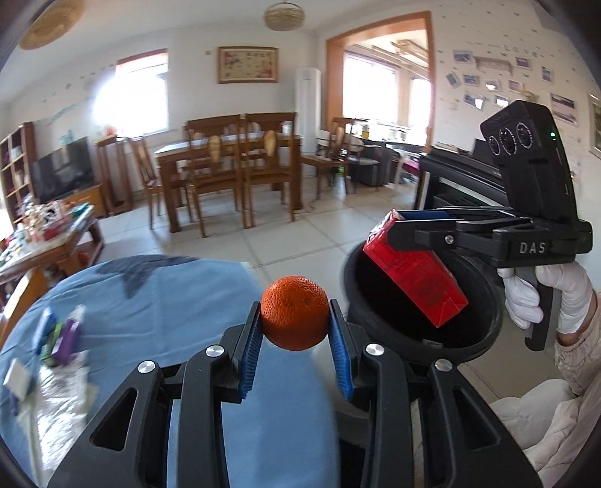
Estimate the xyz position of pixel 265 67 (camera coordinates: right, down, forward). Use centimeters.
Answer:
(-49.8, -302.5, 291.5)

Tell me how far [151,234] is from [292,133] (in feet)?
5.59

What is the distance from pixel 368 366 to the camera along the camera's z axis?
0.07 metres

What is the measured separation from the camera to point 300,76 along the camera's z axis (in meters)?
3.00

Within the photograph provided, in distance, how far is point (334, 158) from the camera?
291.0 cm

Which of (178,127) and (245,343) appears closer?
(245,343)

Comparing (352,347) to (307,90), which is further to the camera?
(307,90)

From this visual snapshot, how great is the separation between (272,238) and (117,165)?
2.71 m

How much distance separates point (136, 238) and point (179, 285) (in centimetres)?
223.3

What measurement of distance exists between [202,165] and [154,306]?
178.7 cm

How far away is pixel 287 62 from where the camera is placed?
9.780ft

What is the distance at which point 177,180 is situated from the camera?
2.00 m

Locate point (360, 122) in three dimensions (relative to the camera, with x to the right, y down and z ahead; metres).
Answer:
(0.981, -1.971, 3.085)

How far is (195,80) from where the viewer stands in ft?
8.61

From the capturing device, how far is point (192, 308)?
10.94 inches

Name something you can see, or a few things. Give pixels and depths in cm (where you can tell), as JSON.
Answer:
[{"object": "wooden dining table", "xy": [225, 149], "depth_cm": 178.1}, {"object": "pale tiled floor", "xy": [301, 233], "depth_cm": 206.9}, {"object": "woven lamp", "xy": [283, 15]}]

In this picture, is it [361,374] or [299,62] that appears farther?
[299,62]

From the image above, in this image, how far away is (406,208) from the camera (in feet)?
8.72
